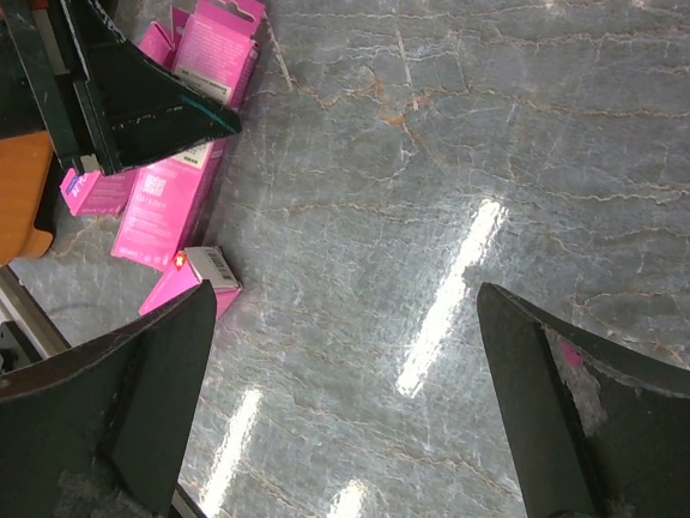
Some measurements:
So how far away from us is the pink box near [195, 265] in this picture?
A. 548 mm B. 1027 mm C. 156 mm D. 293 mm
D
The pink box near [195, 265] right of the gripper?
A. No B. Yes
A
